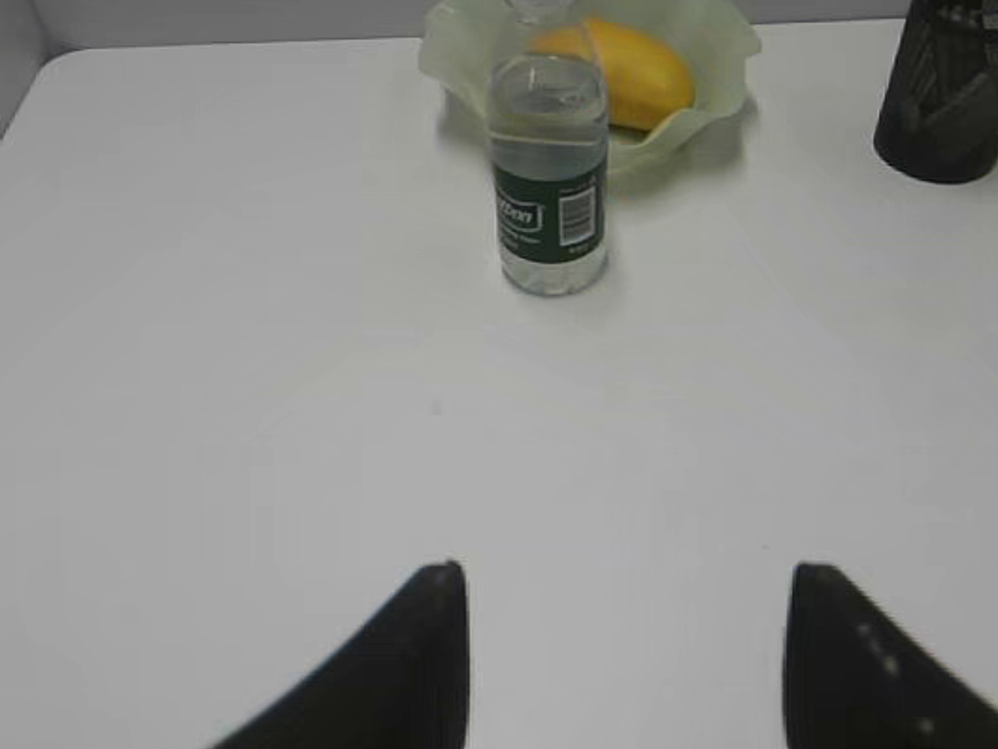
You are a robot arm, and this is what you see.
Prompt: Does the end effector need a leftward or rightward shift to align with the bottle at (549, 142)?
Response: left

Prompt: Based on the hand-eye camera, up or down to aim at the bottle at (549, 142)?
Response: up

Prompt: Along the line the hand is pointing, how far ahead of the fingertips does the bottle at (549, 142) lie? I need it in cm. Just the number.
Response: 34.9

